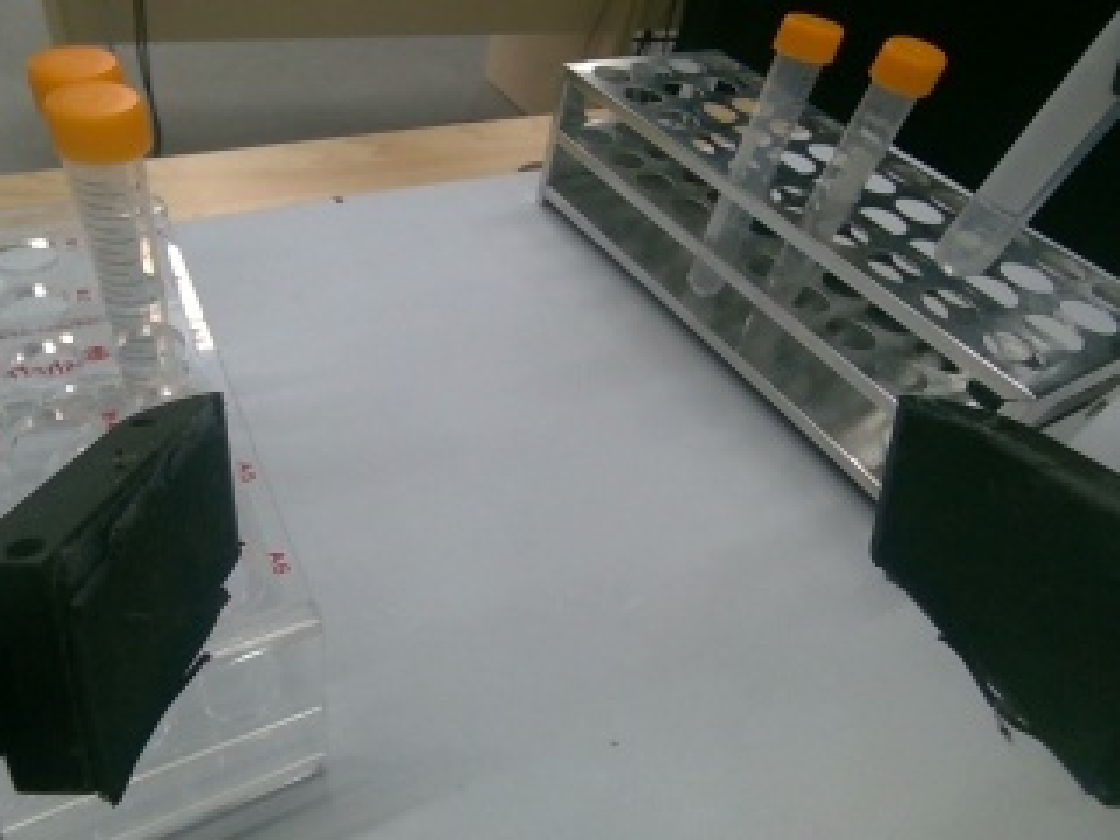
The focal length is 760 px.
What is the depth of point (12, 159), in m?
1.641
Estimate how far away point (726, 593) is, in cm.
24.6
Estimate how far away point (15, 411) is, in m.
0.168
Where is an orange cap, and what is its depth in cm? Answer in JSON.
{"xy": [96, 113], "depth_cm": 16.4}
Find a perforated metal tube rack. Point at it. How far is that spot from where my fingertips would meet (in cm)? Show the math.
Where the fingertips would meet: pixel (543, 433), depth ≈ 11.2 cm
Perforated metal tube rack: pixel (1023, 341), depth ≈ 23.8 cm
Ahead = object depth - fingertip depth = 23.8 - 11.2 = 12.6 cm
Right of the fingertips ≈ 16.3 cm
Down from the fingertips ≈ -2.7 cm
Distance = √(ahead² + right² + down²) = √(12.6² + 16.3² + (-2.7)²) = 20.8 cm
